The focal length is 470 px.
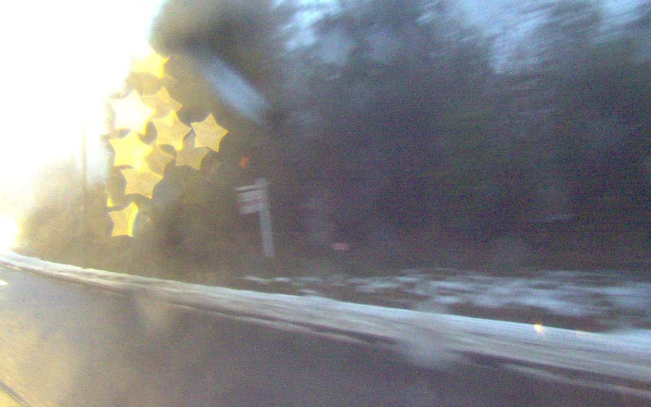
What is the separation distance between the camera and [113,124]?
16.1 m

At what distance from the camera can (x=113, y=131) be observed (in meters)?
16.3

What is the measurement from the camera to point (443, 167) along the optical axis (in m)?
9.15

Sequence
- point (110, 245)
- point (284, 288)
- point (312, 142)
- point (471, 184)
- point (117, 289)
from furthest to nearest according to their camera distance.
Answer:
point (110, 245)
point (117, 289)
point (312, 142)
point (284, 288)
point (471, 184)

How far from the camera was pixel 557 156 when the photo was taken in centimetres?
777

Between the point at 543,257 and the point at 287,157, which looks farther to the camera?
the point at 287,157

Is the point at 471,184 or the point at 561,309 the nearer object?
the point at 561,309

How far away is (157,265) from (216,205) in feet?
12.9

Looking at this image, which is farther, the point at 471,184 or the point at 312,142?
the point at 312,142

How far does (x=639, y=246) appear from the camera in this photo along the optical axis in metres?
6.69

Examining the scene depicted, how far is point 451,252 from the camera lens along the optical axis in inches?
346

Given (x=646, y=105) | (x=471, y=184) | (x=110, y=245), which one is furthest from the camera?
(x=110, y=245)

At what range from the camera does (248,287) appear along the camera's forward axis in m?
11.2

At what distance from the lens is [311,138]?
11.1m

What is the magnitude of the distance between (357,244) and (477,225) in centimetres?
304

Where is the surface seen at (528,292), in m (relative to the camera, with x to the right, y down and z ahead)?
(3.06, 1.29, 6.91)

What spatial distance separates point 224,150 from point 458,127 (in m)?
6.25

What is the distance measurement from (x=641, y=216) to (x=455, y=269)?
297cm

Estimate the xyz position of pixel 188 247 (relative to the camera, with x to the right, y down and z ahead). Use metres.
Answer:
(-4.56, 1.42, 15.88)

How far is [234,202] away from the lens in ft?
42.5

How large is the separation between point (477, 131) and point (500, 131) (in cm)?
40

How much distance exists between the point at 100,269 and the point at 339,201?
39.3 feet

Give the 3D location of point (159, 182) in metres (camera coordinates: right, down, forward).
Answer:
(-4.81, -0.59, 14.01)
